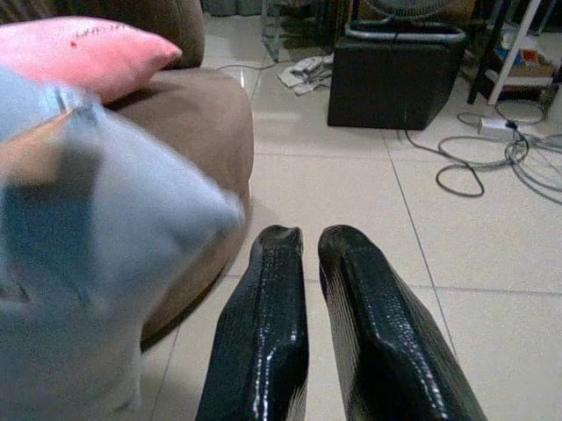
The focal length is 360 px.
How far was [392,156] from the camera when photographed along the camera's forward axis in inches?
48.73

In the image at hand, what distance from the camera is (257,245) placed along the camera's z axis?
0.09 metres

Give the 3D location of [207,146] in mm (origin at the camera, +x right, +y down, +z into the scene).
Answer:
(-119, -101, 605)

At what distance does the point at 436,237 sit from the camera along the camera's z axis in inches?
36.95

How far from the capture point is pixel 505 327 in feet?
2.46

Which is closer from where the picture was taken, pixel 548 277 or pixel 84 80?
pixel 84 80

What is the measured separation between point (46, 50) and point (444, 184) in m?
1.06

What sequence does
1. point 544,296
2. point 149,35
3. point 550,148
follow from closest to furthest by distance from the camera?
point 149,35, point 544,296, point 550,148

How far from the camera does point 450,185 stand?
1.11 metres

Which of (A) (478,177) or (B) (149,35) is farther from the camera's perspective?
(A) (478,177)

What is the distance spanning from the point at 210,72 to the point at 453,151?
904 mm

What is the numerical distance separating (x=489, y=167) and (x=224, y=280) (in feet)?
3.13

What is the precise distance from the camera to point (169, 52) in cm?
63.5

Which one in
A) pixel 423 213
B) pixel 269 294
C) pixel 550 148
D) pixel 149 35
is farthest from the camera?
pixel 550 148

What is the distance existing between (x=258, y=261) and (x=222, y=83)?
76.9 cm

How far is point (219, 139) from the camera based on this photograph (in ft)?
2.07

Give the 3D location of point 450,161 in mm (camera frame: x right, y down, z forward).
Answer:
(589, -154, 1213)

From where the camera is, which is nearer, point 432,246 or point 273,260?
point 273,260

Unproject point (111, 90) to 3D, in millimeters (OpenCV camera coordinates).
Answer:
(-270, -188, 577)

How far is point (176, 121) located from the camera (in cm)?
60.5

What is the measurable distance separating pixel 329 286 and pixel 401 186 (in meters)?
1.09

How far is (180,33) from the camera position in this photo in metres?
0.84
